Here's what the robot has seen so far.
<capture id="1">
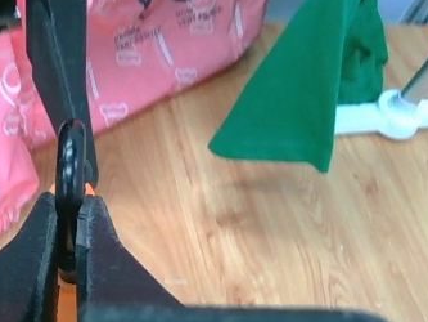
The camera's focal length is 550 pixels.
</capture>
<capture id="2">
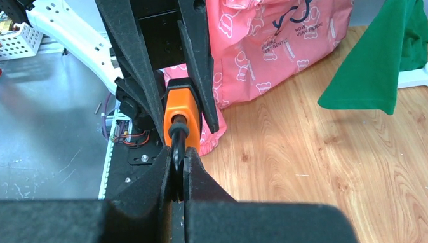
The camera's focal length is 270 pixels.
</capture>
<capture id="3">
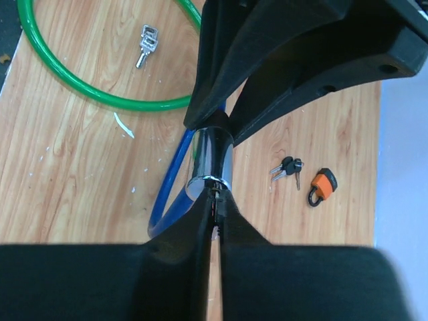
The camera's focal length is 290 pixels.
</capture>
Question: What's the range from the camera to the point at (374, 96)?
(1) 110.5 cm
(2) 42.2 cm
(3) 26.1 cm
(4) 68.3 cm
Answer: 4

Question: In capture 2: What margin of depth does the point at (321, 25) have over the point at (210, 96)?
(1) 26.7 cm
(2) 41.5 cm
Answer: 2

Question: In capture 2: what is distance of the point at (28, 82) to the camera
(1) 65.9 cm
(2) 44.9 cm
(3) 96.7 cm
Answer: 1

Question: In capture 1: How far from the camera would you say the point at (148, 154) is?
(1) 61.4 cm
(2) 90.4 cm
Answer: 1

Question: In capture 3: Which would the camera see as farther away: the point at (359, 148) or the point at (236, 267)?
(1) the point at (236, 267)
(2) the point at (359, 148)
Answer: 2

